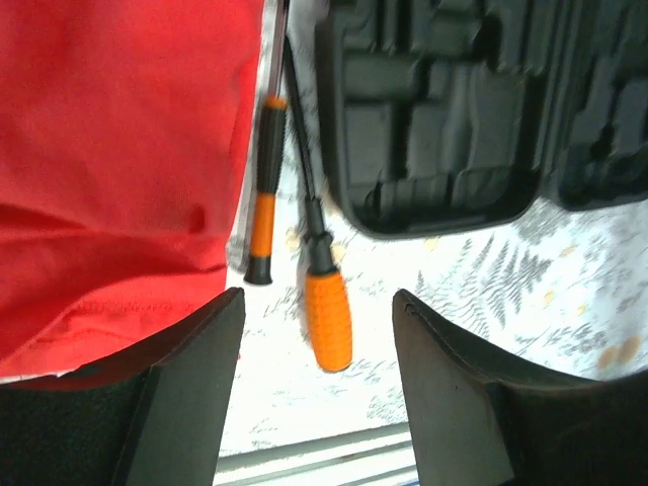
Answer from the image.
From where the camera stands, is the spot at pixel (437, 404) or the spot at pixel (609, 232) closer? the spot at pixel (437, 404)
The spot at pixel (472, 240) closer than the spot at pixel (434, 102)? Write 1 for yes and 0 for no. 0
Am I right that the spot at pixel (502, 381) is closer to the camera than the spot at pixel (272, 346), or not? Write 1 for yes and 0 for no. 1
Say whether the spot at pixel (571, 109) is located less than 0.15 metres from the camera that shot this. Write 1 for yes and 0 for no. 0
